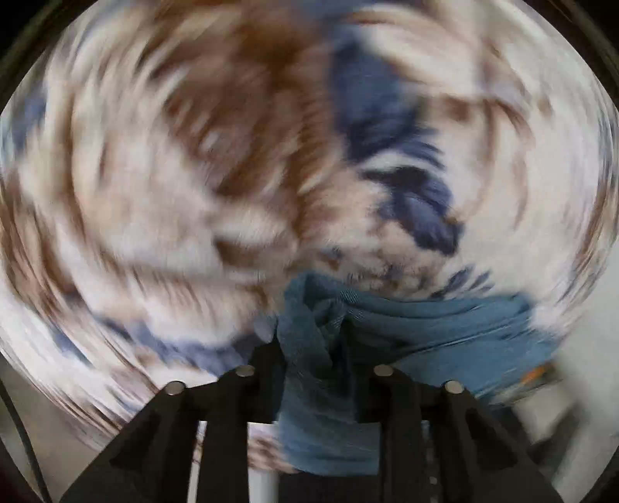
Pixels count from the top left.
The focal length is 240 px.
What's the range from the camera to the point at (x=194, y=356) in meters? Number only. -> 0.159
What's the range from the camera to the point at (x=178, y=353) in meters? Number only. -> 0.155
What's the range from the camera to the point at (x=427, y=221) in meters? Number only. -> 0.123
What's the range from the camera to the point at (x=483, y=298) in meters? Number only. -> 0.163
